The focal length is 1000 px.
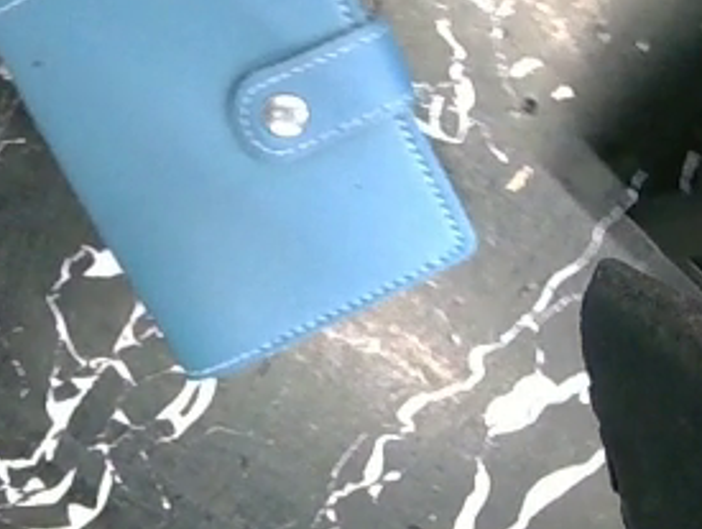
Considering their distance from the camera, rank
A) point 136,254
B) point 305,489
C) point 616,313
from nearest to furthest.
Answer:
1. point 616,313
2. point 136,254
3. point 305,489

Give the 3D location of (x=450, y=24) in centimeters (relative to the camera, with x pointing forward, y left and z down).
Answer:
(23.8, -2.4, -5.8)

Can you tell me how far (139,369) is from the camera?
0.26 metres

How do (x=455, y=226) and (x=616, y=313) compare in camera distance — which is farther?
(x=455, y=226)

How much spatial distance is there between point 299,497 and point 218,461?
0.082ft

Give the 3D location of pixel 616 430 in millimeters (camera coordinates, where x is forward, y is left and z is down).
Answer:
(137, -35, 22)

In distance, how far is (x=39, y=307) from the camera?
0.25 meters

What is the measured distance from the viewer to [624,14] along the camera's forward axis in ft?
0.80

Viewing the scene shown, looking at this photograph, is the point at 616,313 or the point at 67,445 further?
the point at 67,445

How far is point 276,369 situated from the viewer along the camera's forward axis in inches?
10.48

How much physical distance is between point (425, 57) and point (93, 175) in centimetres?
8.4

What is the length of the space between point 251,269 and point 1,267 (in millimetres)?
65

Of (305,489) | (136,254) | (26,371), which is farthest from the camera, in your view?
(305,489)

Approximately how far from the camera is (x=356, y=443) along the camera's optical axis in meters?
0.28

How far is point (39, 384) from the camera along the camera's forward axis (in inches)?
10.24

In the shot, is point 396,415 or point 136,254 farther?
point 396,415

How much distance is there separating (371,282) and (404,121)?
1.54 inches

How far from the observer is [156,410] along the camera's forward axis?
0.27 m

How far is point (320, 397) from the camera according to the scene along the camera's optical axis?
27.1cm

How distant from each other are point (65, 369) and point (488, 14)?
0.458 ft

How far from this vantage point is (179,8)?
0.687 ft

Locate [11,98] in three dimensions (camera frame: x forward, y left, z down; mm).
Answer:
(232, 81, -39)

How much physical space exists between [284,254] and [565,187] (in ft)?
0.25
